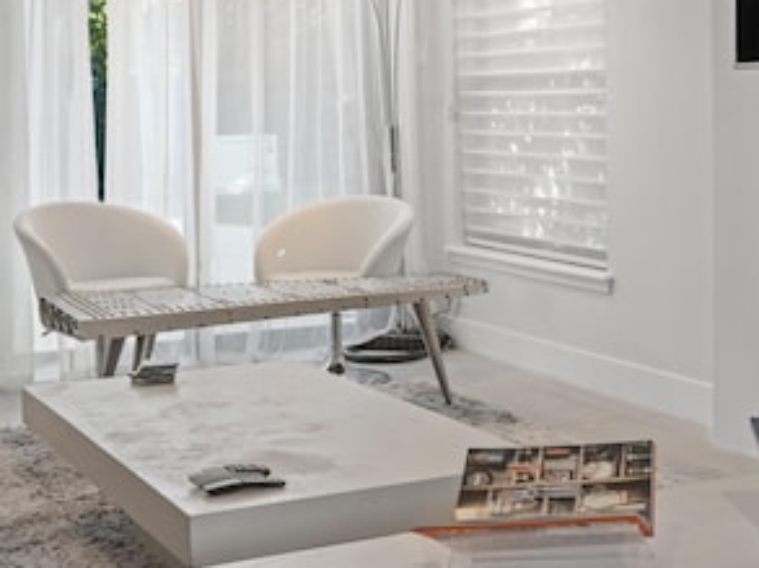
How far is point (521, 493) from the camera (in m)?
1.772
